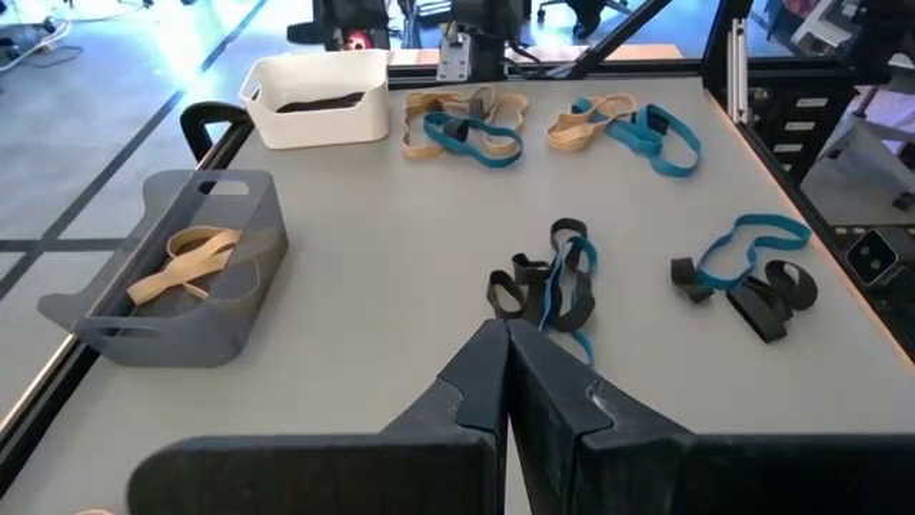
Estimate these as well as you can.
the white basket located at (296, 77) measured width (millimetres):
187
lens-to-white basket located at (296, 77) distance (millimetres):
720
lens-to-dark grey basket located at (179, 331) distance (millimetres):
363
